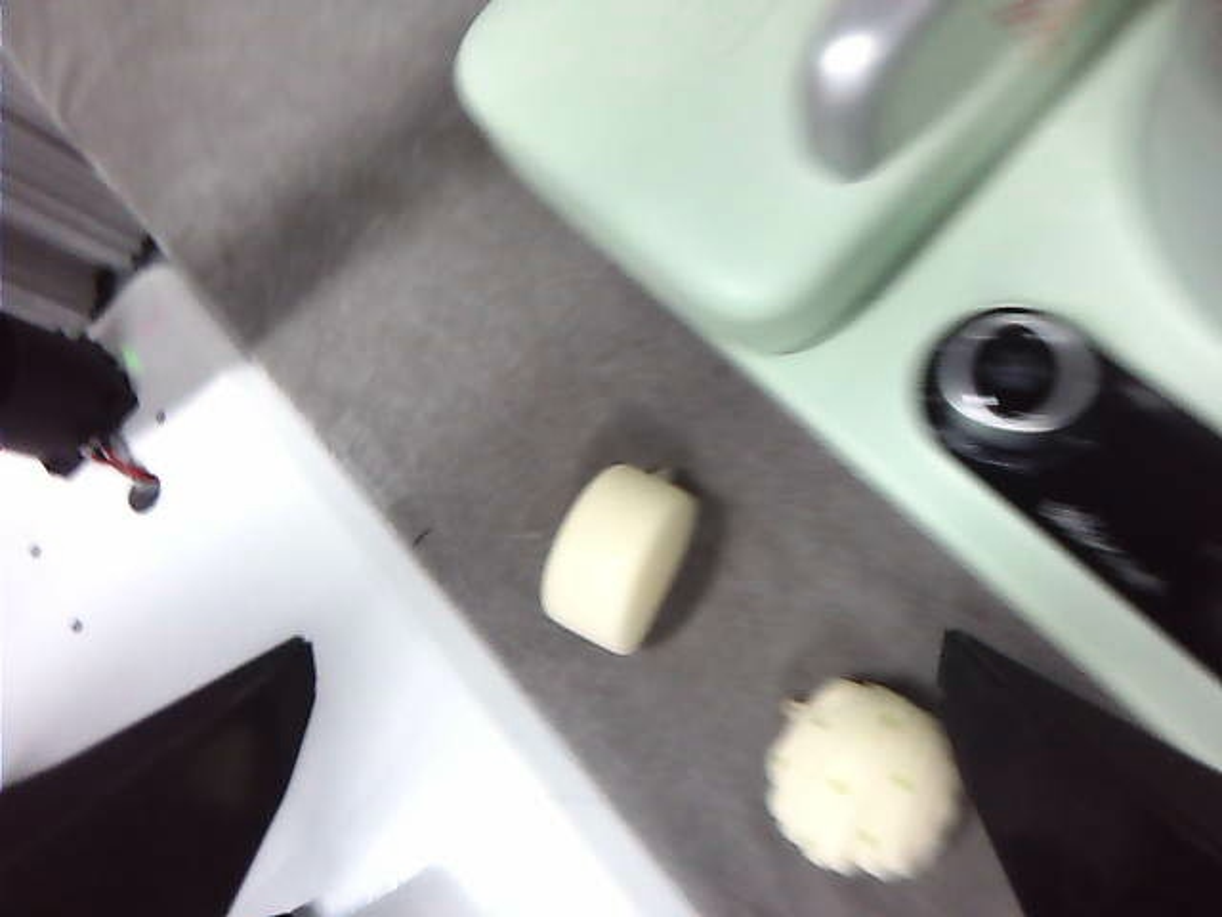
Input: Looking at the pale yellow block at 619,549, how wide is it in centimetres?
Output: 4.4 cm.
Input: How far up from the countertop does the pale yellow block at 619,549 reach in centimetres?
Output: 3.7 cm.
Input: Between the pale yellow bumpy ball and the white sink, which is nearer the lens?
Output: The pale yellow bumpy ball.
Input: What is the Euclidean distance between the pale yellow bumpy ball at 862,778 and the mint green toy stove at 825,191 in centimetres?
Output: 17.5 cm.
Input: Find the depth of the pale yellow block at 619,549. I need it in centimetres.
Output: 29.1 cm.
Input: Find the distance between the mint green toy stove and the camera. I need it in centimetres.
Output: 23.9 cm.
